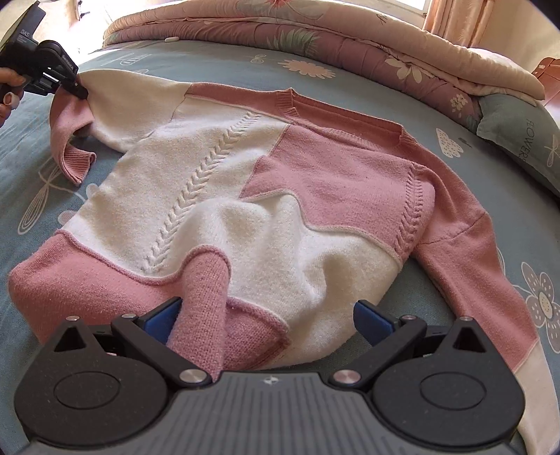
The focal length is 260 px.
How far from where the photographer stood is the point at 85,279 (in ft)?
0.436

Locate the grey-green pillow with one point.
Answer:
(517, 140)

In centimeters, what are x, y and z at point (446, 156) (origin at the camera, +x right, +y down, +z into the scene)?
(32.3, -15.5, 38.2)

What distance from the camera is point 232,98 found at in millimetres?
351

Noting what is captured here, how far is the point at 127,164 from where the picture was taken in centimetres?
23.7

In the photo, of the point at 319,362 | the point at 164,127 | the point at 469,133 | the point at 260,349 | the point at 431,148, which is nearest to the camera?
the point at 260,349

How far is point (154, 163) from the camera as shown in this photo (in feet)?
0.796

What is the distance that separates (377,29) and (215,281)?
31.57 inches

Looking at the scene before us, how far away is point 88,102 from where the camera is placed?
0.885ft

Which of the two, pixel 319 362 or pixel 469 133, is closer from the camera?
pixel 319 362

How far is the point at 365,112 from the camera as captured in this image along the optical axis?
430 mm

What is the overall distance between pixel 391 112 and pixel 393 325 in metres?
0.522

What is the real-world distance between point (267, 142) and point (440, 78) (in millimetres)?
653

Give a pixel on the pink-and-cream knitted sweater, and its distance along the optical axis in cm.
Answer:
[265,195], 21.0 cm

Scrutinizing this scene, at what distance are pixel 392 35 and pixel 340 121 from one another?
488mm

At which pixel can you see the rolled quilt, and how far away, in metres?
(314,30), 0.594 metres

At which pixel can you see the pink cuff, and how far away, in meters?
(72,123), 0.235 meters

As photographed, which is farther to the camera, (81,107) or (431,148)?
(431,148)

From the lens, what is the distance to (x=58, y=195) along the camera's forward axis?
0.749ft

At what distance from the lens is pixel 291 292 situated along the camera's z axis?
0.142 metres

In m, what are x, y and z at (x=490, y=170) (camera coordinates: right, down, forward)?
(0.476, -0.153, 0.401)
